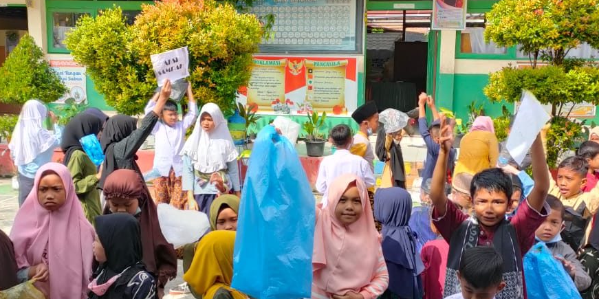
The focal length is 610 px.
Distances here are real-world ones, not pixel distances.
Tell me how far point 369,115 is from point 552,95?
2268 mm

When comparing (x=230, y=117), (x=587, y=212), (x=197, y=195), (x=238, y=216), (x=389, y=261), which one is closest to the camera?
(x=238, y=216)

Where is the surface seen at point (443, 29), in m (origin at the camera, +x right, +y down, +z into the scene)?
(2.46, -2.05, 10.39)

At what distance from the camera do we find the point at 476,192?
2.79 metres

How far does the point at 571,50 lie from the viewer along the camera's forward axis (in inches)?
409

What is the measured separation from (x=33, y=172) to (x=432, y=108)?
4.02 metres

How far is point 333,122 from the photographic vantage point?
10.9m

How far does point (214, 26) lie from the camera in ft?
20.6

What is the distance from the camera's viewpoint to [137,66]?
6.42 m

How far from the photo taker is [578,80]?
6.90 metres

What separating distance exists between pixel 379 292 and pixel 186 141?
364cm

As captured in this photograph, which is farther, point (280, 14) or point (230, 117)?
point (280, 14)

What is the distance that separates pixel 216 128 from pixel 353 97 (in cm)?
552

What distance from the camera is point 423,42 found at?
1257 cm

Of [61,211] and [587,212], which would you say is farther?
[587,212]

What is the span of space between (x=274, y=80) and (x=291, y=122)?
14.9ft

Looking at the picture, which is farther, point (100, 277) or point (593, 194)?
point (593, 194)

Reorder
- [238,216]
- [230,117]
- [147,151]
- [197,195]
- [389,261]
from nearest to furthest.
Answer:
[238,216] < [389,261] < [197,195] < [230,117] < [147,151]

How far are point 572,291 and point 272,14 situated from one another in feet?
26.8

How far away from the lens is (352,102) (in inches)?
431

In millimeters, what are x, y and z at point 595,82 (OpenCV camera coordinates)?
(3433, -781, 6987)

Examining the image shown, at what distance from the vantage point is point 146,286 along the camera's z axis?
2.72m

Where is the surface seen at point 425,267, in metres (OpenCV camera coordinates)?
(0.69, 0.64, 3.32)
